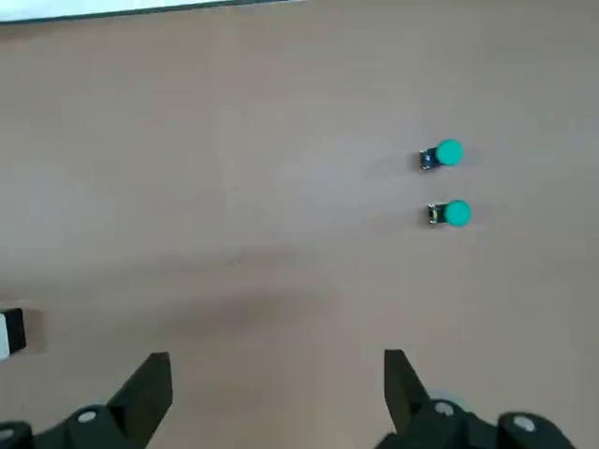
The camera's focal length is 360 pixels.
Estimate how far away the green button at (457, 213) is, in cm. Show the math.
Real size ~ 3.9 cm
Edges: (444, 213), (471, 213)
Size in pixels = 471 - 444 = 27 px
Depth = focal length * real size / size in pixels = 360 * 3.9 / 27 = 52.0 cm
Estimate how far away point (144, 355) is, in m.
0.61
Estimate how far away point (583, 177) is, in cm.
59.1
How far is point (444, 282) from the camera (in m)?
0.60
